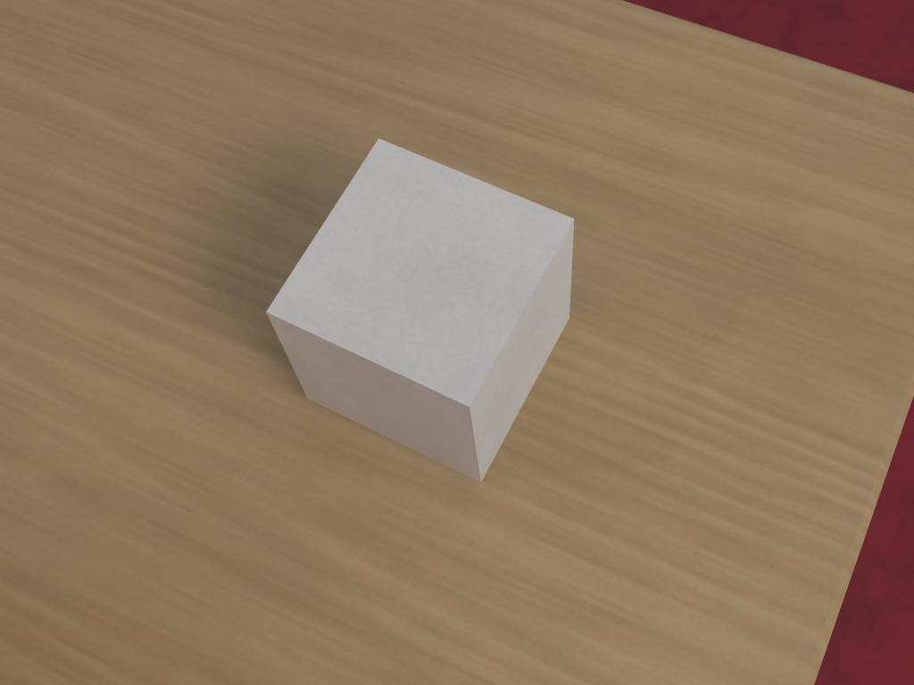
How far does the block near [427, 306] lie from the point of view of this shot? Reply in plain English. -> By my estimate, the block near [427, 306] is 204 mm from the camera.
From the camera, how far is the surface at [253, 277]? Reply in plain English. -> The picture puts the surface at [253, 277] at a depth of 256 mm.
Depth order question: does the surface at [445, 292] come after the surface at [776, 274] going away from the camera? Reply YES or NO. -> NO
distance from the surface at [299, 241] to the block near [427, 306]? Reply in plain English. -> Measured point to point, the surface at [299, 241] and the block near [427, 306] are 64 mm apart.
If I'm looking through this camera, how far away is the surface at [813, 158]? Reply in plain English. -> The camera sees the surface at [813, 158] at a depth of 259 mm.
